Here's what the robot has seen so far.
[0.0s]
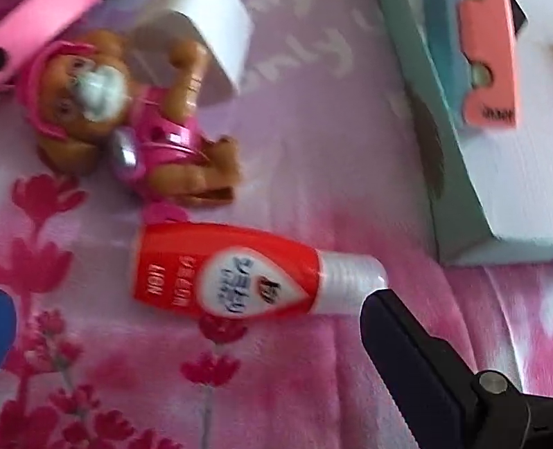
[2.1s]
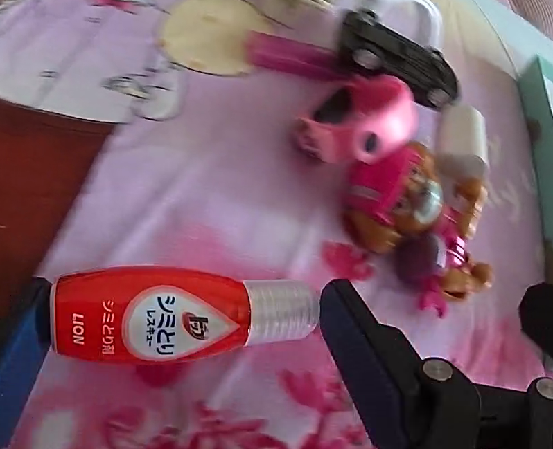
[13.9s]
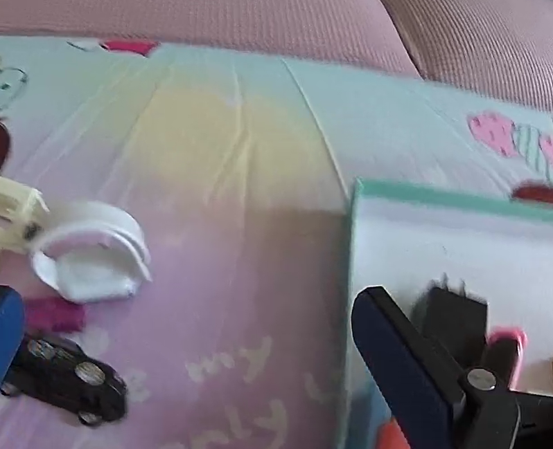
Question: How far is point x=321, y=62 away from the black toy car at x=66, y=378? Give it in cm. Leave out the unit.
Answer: 32.4

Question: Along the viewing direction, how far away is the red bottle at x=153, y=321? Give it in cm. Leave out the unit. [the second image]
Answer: 10.1

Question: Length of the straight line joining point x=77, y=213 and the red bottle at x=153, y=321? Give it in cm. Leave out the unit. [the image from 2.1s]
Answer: 5.9

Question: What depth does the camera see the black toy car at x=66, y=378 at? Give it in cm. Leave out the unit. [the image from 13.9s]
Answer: 15.7

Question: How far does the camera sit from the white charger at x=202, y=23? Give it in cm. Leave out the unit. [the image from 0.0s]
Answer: 12.2

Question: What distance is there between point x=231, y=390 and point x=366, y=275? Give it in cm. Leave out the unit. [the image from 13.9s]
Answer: 9.7

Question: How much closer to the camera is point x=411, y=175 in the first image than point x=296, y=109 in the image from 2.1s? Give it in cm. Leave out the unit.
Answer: 3.6

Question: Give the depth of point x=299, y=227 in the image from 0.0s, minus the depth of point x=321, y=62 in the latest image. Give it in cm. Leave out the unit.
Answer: -22.2

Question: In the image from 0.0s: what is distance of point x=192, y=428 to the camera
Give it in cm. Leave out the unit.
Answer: 11.1

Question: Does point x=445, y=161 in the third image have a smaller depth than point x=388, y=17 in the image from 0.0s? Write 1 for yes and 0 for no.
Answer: 0

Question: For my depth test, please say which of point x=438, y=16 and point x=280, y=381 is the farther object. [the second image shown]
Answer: point x=438, y=16

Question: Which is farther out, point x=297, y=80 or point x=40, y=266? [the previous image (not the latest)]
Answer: point x=297, y=80

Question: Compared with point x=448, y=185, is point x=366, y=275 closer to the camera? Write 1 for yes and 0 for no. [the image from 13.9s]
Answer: 1

